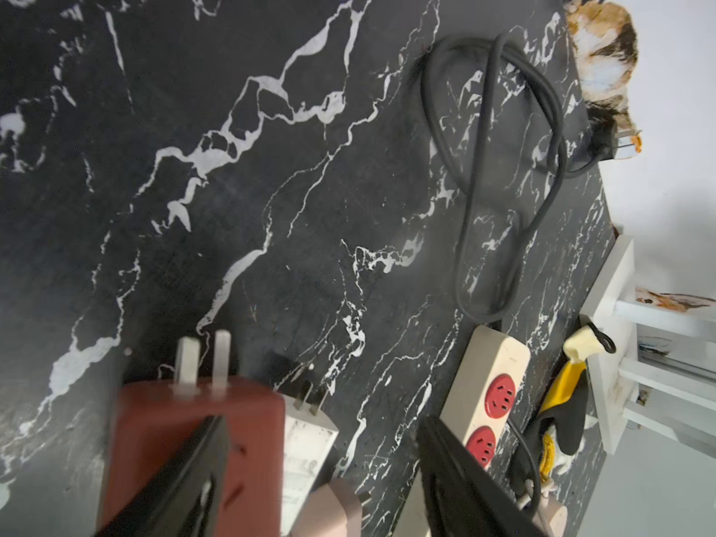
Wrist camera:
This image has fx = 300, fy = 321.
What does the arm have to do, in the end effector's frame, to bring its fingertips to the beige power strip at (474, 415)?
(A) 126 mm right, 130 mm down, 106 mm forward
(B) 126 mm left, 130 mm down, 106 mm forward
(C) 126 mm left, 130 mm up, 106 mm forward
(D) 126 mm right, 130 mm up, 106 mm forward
A
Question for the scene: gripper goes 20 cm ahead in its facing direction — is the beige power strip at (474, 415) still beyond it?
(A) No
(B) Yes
A
